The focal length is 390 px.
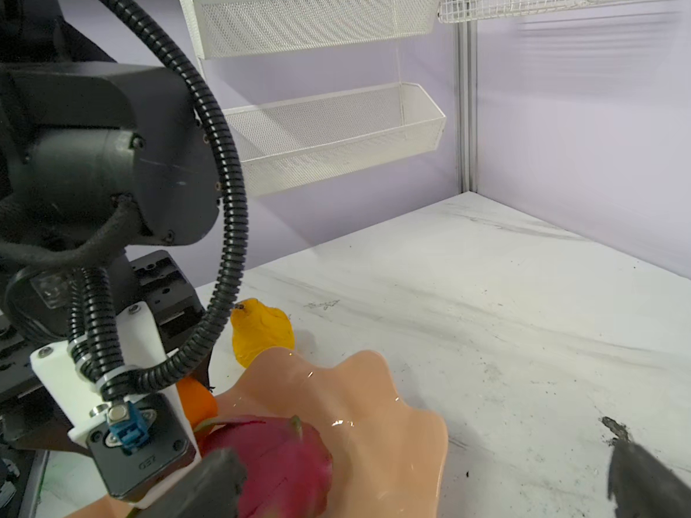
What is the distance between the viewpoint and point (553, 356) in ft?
1.290

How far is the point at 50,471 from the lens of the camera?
16.61 inches

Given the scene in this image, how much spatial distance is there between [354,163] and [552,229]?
1.139 ft

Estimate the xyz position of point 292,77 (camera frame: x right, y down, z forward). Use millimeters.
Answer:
(-81, -275, 650)

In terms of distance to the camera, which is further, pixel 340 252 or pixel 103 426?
pixel 340 252

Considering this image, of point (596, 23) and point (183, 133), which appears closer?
point (183, 133)

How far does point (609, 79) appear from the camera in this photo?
1.615 ft

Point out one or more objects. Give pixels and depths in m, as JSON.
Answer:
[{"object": "magenta dragon fruit", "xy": [284, 479], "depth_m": 0.252}, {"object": "yellow pear", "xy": [261, 331], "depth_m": 0.443}]

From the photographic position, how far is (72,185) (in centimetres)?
16.2

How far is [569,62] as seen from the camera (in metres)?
0.545

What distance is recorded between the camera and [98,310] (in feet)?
0.619

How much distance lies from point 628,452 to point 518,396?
0.316m

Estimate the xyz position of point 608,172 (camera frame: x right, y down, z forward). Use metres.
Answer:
(0.400, -0.124, 0.533)

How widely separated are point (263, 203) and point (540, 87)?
51.3cm

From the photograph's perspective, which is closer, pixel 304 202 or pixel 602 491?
pixel 602 491

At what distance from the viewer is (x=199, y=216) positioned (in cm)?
18.9

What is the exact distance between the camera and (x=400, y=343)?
0.461 metres

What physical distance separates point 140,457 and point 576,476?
0.296m
